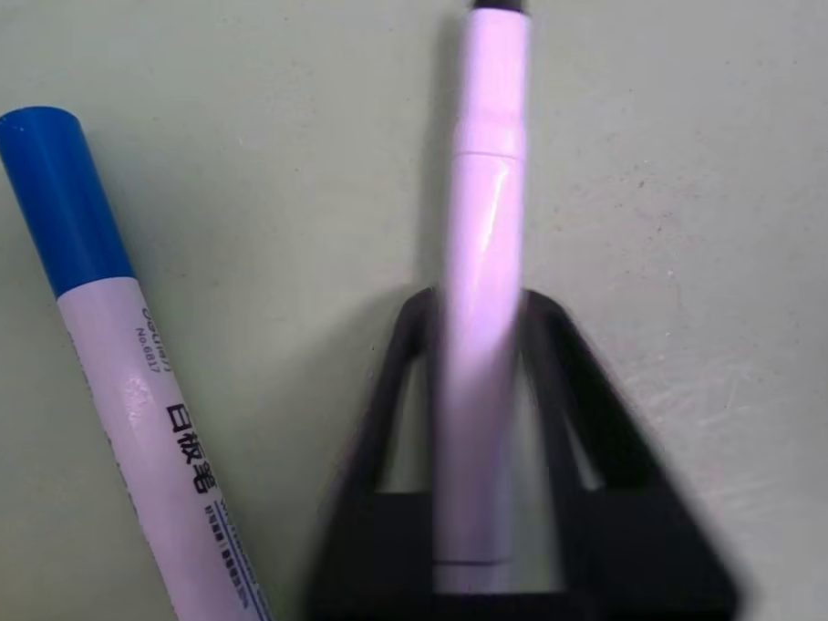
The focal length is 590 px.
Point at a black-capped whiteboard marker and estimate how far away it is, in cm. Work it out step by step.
Position in the image: (483, 274)
Endpoints: (441, 295), (519, 298)
Apparent span = √((519 - 441)² + (298 - 295)²) = 78 px
Actual span ≈ 1.6 cm
Depth = focal length · actual span / apparent span = 590 · 1.6 / 78 = 12.1 cm
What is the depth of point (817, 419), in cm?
13.4
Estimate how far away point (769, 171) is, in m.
0.137
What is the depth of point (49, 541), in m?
0.132
